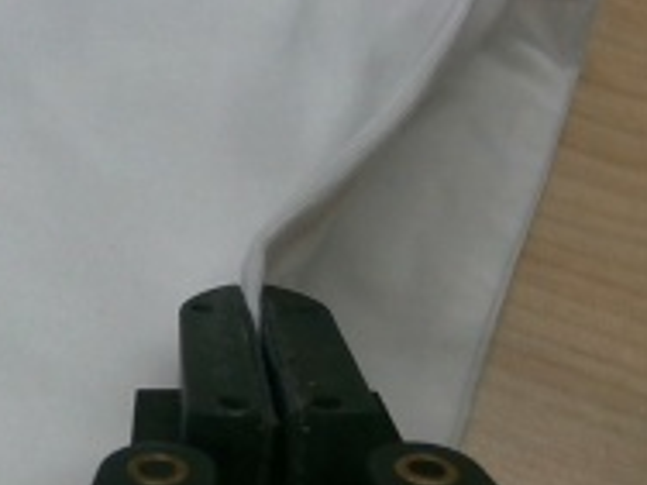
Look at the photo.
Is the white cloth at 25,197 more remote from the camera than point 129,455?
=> yep
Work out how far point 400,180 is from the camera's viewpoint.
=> 16.5 cm
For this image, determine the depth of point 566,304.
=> 16.0 cm
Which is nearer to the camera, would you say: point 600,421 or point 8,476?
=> point 8,476
